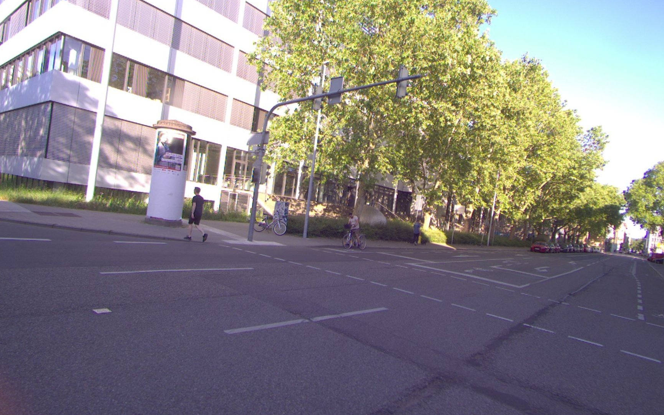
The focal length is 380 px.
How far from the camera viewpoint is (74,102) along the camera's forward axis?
2233 cm

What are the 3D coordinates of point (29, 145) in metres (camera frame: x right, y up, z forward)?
(-19.11, 3.78, 24.59)

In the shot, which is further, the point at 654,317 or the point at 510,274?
the point at 510,274

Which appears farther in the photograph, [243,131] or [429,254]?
[243,131]

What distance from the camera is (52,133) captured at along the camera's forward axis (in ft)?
71.5

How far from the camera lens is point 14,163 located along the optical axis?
25.3 meters

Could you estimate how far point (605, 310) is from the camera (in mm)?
9658

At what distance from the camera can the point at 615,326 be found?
7.78m

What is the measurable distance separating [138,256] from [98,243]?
6.45 feet

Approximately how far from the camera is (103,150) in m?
23.8

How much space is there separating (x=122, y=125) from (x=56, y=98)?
142 inches

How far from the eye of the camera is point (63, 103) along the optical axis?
864 inches

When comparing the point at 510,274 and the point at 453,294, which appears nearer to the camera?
the point at 453,294

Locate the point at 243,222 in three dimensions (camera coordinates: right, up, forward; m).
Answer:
(-5.18, -0.86, 22.39)

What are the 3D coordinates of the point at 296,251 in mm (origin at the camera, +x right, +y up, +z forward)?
(-1260, -1540, 13701)

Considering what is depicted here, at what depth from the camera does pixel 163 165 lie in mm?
15548

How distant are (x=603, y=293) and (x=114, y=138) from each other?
2664cm

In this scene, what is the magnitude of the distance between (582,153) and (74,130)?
5141cm

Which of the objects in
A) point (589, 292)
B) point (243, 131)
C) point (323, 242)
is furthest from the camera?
point (243, 131)

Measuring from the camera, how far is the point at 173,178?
15.7 m

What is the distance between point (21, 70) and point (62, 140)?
31.3ft

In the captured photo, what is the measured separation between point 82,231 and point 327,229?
11.6 m

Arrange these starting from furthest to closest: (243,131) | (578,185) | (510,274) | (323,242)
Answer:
(578,185) → (243,131) → (323,242) → (510,274)
